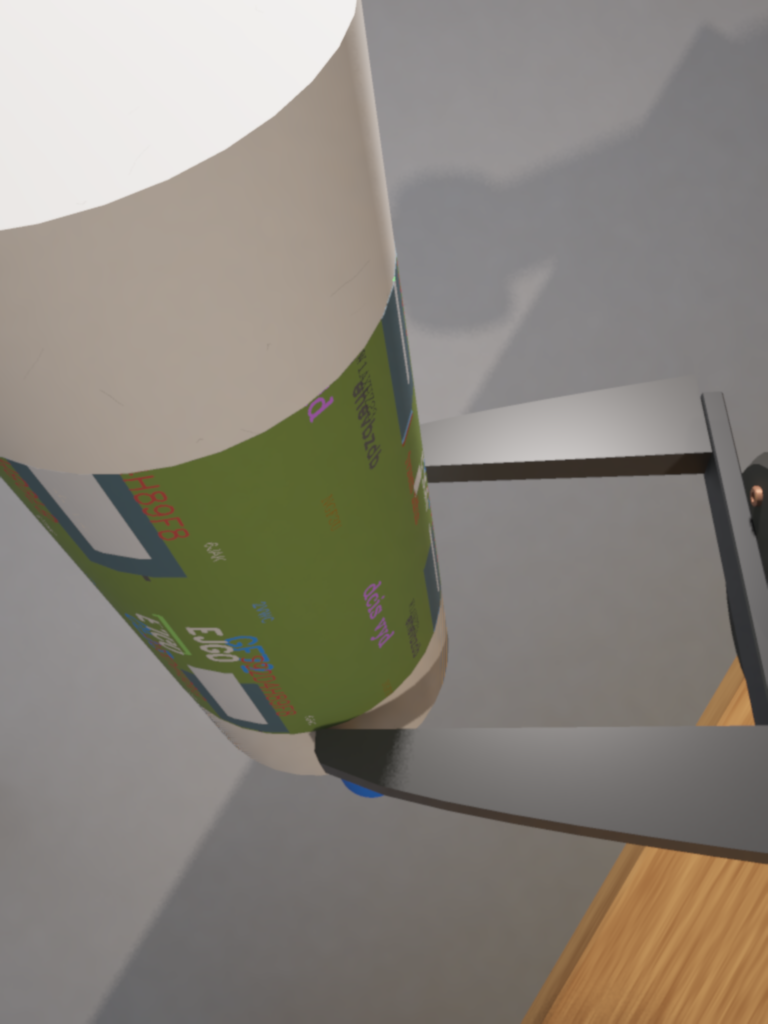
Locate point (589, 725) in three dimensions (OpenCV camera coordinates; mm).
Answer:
(335, 348, 1386)

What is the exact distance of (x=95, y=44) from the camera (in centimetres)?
9.9

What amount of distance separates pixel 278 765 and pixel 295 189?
0.176 meters

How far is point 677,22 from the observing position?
145.3 cm

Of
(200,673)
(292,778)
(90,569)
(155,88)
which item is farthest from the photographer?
(292,778)

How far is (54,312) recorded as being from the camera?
91 millimetres

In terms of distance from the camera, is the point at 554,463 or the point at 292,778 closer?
the point at 554,463

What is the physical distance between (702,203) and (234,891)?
1.376 metres

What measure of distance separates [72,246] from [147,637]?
10.5 cm

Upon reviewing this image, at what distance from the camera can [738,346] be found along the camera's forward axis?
1.420 meters

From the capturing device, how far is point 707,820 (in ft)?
0.595

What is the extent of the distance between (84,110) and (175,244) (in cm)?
1.9

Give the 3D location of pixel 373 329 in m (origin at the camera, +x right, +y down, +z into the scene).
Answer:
(-0.002, -0.027, 0.124)

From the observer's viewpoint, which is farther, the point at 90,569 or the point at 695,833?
the point at 695,833

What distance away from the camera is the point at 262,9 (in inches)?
3.90

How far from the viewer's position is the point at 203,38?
9.7 centimetres

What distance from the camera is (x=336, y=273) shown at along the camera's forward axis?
0.109 m

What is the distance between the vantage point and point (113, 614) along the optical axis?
140.3 centimetres

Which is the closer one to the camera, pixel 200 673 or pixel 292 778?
pixel 200 673

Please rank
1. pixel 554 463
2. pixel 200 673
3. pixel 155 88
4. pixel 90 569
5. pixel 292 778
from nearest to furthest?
1. pixel 155 88
2. pixel 90 569
3. pixel 200 673
4. pixel 554 463
5. pixel 292 778

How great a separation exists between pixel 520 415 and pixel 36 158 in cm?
17.6

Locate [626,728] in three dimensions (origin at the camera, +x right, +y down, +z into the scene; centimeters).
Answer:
(5.5, 4.9, 19.4)

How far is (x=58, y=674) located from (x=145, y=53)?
143.3 centimetres
